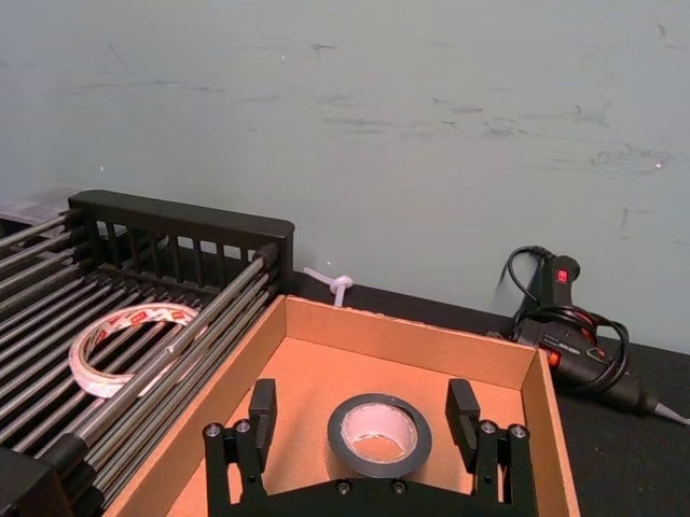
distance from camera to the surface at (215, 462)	146 mm
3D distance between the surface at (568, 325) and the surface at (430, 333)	103 mm
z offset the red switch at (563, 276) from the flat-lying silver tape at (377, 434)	73 mm
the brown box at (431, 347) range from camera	317 mm
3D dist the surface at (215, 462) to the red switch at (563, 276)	299 mm
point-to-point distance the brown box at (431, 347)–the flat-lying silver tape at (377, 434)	80 mm
